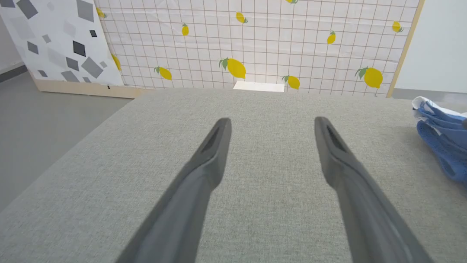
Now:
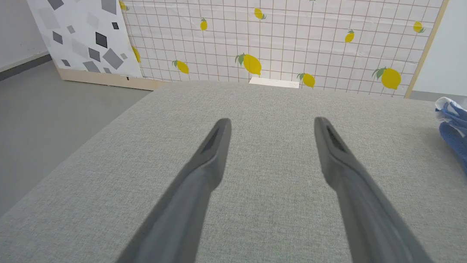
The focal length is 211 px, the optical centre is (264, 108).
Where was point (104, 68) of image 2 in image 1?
[84, 78]
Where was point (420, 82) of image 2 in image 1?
[400, 80]
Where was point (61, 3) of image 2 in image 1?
[35, 11]
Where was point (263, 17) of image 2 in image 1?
[246, 20]
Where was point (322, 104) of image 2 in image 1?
[304, 108]
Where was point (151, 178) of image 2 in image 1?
[127, 193]
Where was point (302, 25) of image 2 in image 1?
[284, 28]
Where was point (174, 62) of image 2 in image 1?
[156, 68]
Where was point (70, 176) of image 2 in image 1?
[41, 195]
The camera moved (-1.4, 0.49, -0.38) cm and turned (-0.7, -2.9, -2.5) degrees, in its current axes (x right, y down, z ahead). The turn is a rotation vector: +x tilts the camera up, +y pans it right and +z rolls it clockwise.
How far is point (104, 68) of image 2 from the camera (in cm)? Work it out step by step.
In image 1: (84, 78)
Lens distortion: too large to triangulate
Depth: about 111.3 cm
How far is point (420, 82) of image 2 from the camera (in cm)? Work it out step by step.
In image 1: (400, 80)
Lens distortion: small
Corrected for the turn = (400, 80) rotated by (0.7, 2.9, 2.5) degrees = (417, 83)
Shift in x = 417 - 420 = -3 px, too small to triangulate
Depth: about 101.2 cm
